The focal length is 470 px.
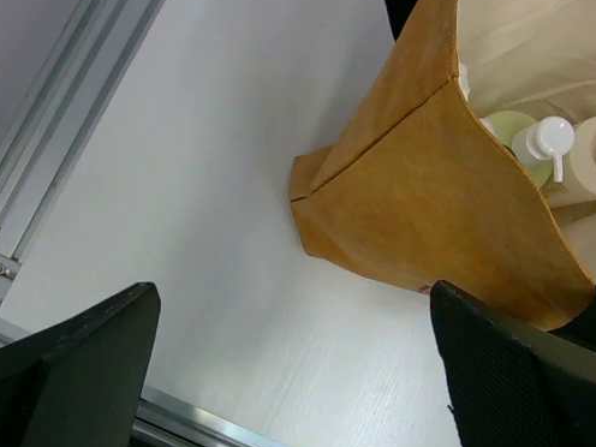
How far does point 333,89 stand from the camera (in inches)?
19.89

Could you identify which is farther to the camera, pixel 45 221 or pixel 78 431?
pixel 45 221

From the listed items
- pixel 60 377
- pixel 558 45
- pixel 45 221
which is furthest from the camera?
pixel 45 221

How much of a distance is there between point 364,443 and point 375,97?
14.16 inches

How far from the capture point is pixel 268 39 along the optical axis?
19.79 inches

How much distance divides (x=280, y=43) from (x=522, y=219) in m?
0.37

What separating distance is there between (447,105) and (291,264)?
0.31 meters

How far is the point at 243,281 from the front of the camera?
0.47m

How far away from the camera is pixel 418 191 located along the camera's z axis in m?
0.26

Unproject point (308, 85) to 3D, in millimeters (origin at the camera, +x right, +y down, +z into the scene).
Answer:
(11, -146, 502)

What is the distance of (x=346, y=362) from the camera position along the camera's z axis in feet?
1.57

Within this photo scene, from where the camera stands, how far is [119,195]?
46.9cm

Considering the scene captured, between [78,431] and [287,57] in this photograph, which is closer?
[78,431]

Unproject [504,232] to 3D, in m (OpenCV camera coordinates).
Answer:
(0.098, 0.004, 0.224)

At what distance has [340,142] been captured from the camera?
1.081 ft

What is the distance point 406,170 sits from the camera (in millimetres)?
256

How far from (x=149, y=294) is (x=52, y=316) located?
371 mm

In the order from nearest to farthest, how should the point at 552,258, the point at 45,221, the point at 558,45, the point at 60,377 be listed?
the point at 60,377
the point at 552,258
the point at 558,45
the point at 45,221

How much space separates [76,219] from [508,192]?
1.331 ft

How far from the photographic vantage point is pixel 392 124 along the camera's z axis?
0.789 ft

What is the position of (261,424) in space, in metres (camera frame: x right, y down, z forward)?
(-0.037, 0.201, 0.462)

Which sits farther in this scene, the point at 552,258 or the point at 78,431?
the point at 552,258

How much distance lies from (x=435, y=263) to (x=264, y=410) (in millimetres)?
264
